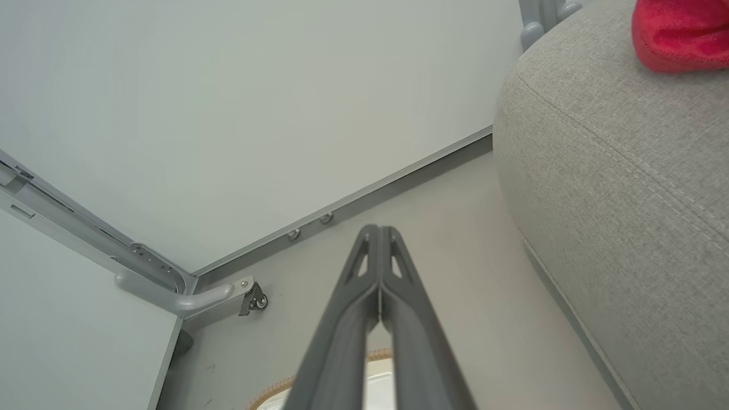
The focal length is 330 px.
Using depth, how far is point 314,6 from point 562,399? 0.648 metres
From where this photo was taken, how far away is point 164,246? 0.790 metres
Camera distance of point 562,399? 0.391 metres
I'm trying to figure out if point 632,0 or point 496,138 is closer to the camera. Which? point 632,0
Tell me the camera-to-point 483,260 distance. 0.568 metres
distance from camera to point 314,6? 0.506 metres
